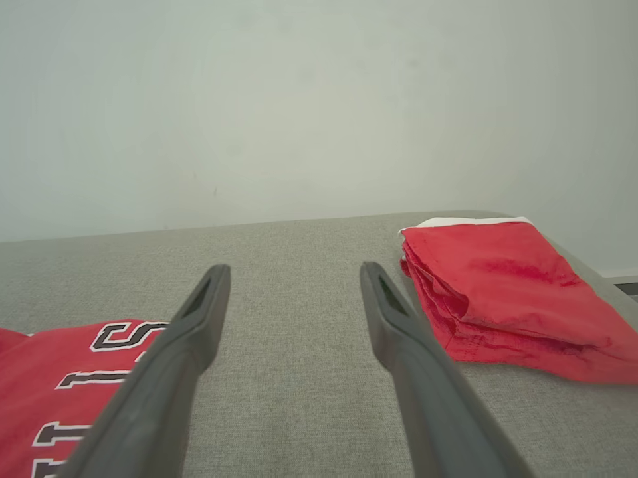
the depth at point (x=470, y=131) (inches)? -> 24.8 in
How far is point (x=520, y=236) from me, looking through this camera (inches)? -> 12.7 in
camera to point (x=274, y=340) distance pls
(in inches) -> 10.5 in
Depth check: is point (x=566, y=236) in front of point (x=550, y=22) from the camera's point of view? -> No
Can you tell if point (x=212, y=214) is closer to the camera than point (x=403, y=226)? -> No
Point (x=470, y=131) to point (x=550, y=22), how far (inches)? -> 7.9 in
